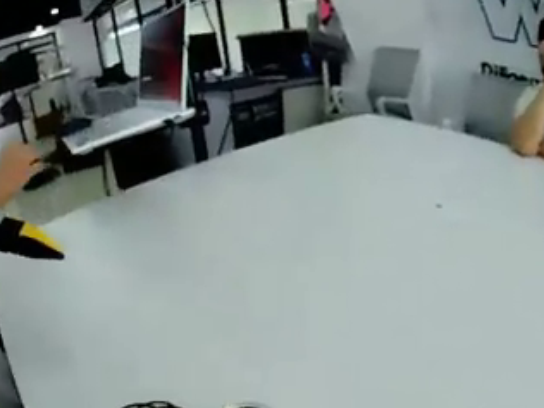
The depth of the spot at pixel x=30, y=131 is 3.26 meters.
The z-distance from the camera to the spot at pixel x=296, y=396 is 0.25 meters.
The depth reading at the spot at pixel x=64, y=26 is 4.10 meters.
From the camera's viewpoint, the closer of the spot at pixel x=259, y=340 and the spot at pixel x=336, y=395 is the spot at pixel x=336, y=395.
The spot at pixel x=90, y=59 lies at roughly 4.46 meters from the camera.
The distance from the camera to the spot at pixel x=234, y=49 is 3.65 meters.
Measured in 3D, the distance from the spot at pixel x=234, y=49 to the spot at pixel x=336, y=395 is 3.87 meters.
